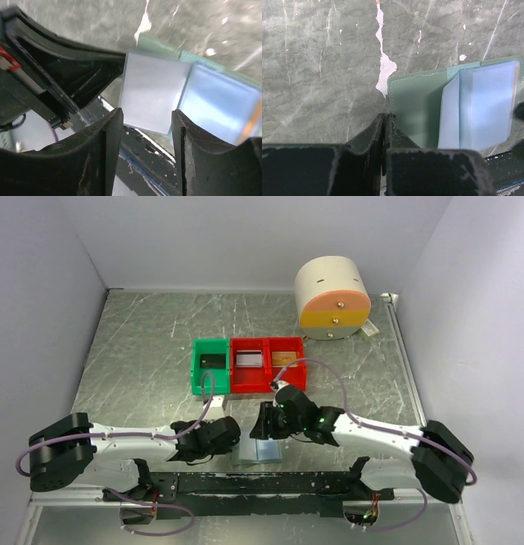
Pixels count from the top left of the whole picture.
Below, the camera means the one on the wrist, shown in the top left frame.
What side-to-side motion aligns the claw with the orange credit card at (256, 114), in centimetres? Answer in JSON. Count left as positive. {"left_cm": -9}
